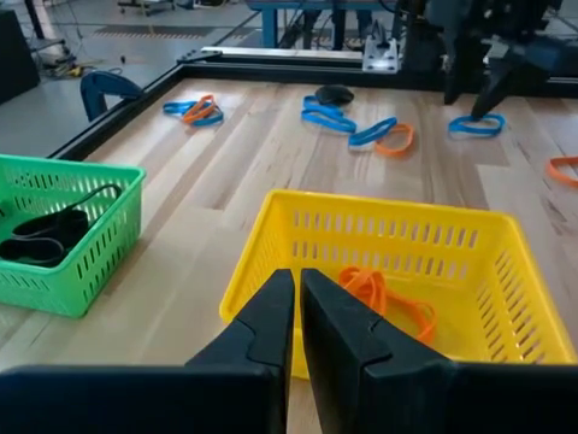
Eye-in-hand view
In this image, which is closer: the spot at pixel (x=214, y=39) or the spot at pixel (x=326, y=197)?
Answer: spot at pixel (x=326, y=197)
How far away does the spot at pixel (x=293, y=51) sit from the point where this was shot? Give it in cm.
Answer: 68.6
The spot at pixel (x=499, y=226) is how far from the camera? Give it in cm.
Answer: 24.1
I'm trying to tell which is farther from the camera, the spot at pixel (x=58, y=191) or the spot at pixel (x=234, y=144).
Answer: spot at pixel (x=234, y=144)
What is the distance between the camera and the spot at pixel (x=304, y=365)? Give it in cm.
Answer: 20.4
what is distance between the spot at pixel (x=214, y=39) and the spot at pixel (x=499, y=226)
Give it in cm.
Answer: 448.4
